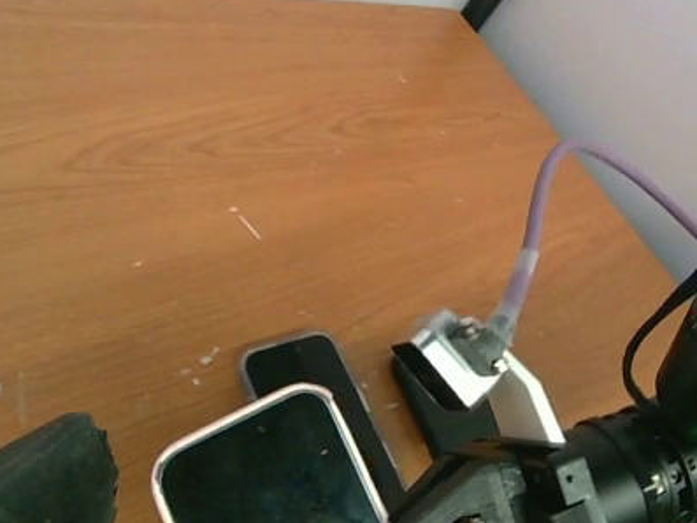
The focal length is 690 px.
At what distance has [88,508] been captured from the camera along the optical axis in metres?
0.10

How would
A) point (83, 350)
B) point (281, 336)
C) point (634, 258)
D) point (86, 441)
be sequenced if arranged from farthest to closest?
point (634, 258)
point (281, 336)
point (83, 350)
point (86, 441)

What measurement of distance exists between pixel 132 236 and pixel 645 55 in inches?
25.47

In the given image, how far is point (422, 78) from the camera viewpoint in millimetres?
778

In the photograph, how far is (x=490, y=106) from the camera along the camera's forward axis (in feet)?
2.68

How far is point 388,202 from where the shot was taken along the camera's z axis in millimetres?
625

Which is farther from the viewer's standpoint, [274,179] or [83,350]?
[274,179]

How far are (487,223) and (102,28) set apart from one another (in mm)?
389

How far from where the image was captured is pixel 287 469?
0.932ft

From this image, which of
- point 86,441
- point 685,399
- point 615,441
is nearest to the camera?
point 86,441

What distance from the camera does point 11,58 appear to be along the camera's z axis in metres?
0.52

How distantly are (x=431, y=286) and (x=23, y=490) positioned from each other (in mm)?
517

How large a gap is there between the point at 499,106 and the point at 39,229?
1.834ft

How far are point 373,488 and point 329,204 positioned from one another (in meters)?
0.33

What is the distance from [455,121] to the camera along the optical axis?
2.484ft

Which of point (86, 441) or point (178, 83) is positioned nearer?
point (86, 441)

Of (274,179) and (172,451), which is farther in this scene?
(274,179)

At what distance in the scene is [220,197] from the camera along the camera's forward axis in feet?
1.76

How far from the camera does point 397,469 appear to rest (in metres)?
0.46

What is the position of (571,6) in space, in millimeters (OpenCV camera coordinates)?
(296, -340, 864)

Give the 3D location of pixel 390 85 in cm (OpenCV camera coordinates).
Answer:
(4.6, -19.3, 73.7)

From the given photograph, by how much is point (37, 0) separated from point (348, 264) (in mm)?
330

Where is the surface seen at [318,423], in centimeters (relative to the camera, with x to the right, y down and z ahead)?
(-1.1, 6.6, 28.9)
